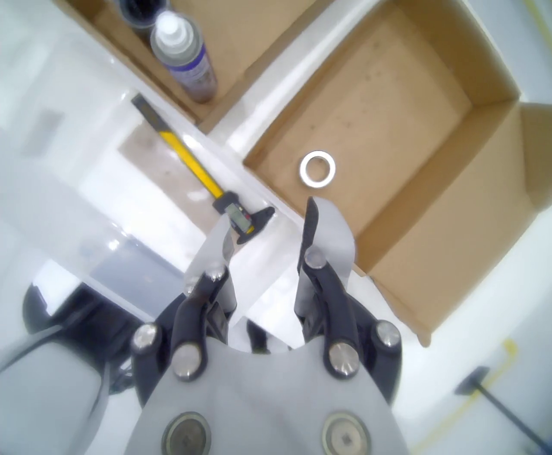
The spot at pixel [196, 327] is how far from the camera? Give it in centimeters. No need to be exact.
7 cm.
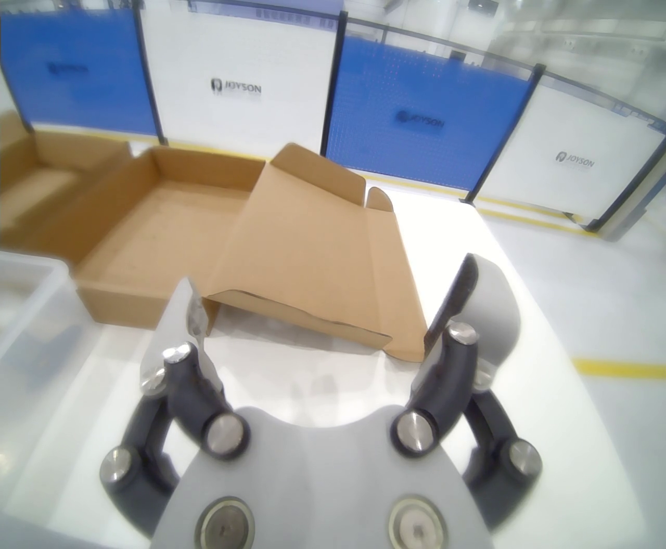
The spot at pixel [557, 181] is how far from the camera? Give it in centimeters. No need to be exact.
227 cm.
